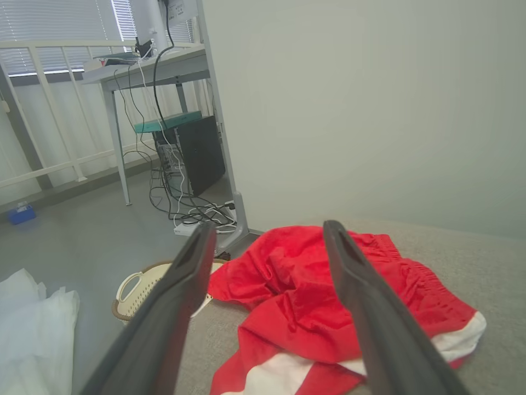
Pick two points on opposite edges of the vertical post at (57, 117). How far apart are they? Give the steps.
Physical span ≈ 86.9 cm
Opposite edges: (30, 46), (82, 180)
Span in the image = √((82 − 30)² + (180 − 46)²) = 144 px
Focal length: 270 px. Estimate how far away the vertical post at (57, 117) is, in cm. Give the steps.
Distance from the camera = focal length × physical span / span in the image = 270 × 86.9 / 144 = 162.9 cm
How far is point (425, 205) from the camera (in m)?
0.680
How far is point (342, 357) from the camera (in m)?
0.215
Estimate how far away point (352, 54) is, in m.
0.626
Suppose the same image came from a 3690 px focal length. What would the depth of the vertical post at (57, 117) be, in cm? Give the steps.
Distance from the camera = focal length × physical span / span in the image = 3690 × 86.9 / 144 = 2226.8 cm
